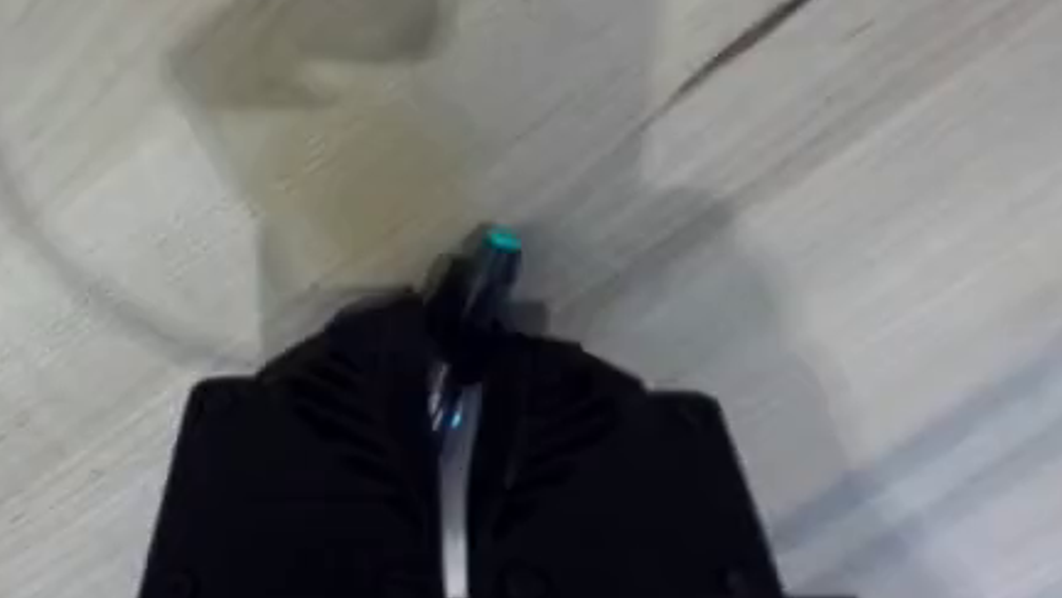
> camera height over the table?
The lens's height over the table is 191 mm.
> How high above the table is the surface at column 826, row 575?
The surface at column 826, row 575 is 0 mm above the table.
